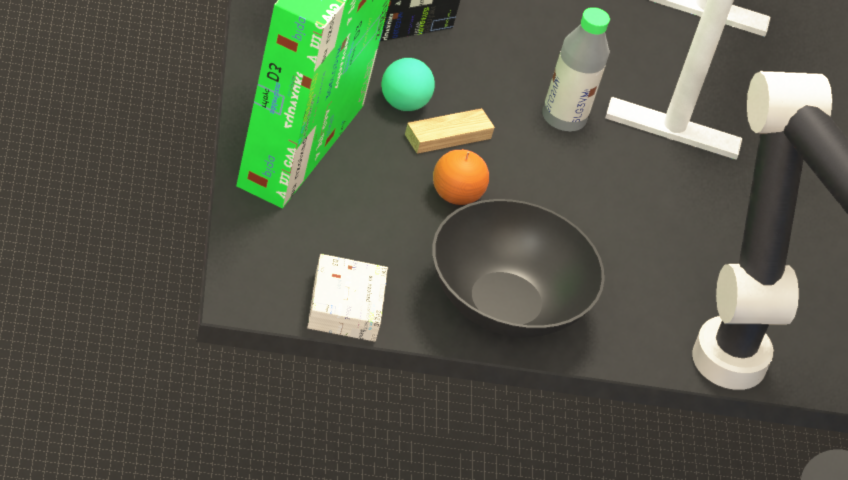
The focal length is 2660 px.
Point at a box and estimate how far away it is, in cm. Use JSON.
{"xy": [347, 297], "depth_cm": 278.4}
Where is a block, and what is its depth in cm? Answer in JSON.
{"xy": [449, 130], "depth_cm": 301.3}
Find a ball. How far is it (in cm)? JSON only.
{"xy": [408, 84], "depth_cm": 300.5}
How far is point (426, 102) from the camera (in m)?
3.029
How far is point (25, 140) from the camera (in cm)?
400.7
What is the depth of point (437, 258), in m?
2.827
